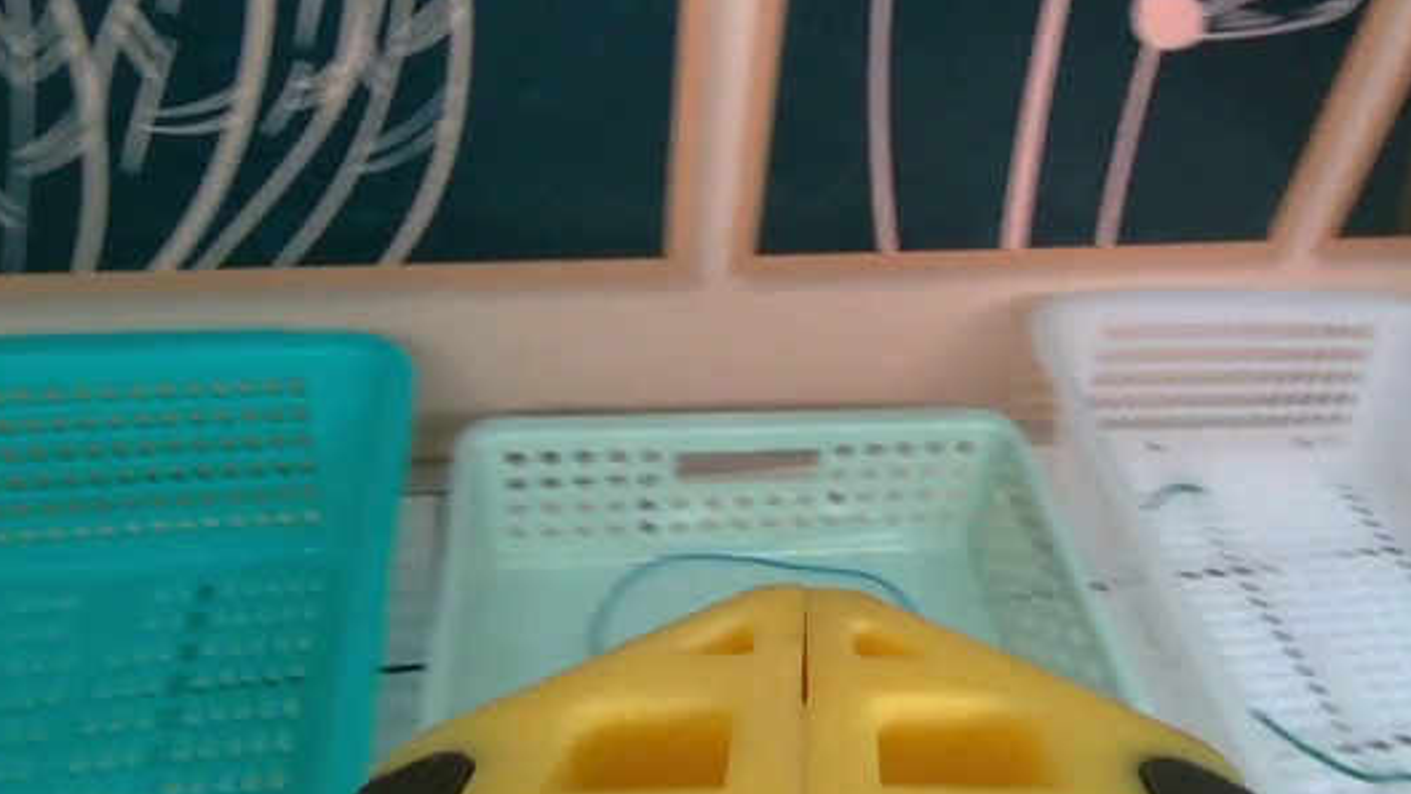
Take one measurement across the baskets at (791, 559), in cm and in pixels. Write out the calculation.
True size ≈ 25.4 cm
Edge pixels: (439, 573), (1072, 549)
Apparent size = √((1072 - 439)² + (573 - 549)²) = 633 px
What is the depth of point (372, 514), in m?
0.382
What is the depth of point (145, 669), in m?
0.430
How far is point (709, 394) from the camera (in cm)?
58.1
